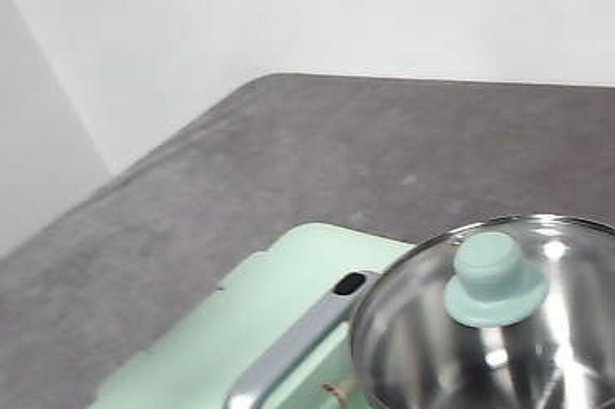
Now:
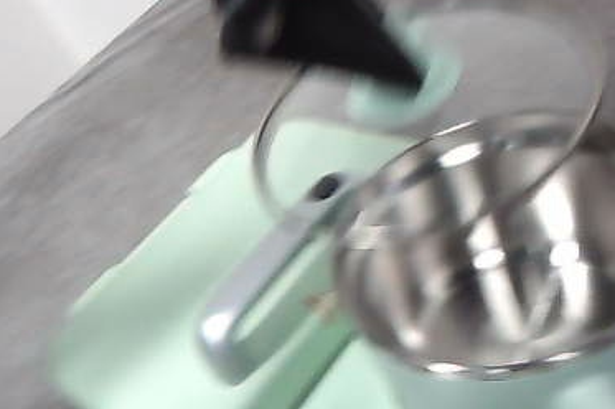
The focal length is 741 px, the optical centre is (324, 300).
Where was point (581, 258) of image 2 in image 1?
[578, 360]
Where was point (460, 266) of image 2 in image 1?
[469, 362]
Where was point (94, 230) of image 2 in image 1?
[119, 320]
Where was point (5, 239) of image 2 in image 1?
[33, 326]
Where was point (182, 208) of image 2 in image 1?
[208, 300]
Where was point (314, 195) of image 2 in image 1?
[337, 291]
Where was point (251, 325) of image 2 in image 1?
[274, 404]
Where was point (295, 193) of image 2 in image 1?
[320, 290]
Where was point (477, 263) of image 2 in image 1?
[484, 360]
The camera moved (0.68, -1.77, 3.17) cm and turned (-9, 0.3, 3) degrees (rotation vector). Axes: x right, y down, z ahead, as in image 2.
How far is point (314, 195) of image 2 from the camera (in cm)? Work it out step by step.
Match in image 1: (337, 291)
Lens distortion: small
With the camera's turn undone = (337, 291) rotated by (9, -0.3, -3) degrees = (330, 173)
Disparity in y = 173 − 195 = -22 px
Pixels from centre = 173 − 300 = -127 px
Depth = (focal length × move down − pixels from centre × move ahead) ÷ disparity = (741 × (-1.77) − (-127) × 3.17) ÷ (-22) = (-1311.57 − (-402.59)) ÷ (-22) = -908.98 ÷ (-22) = 41.3 cm
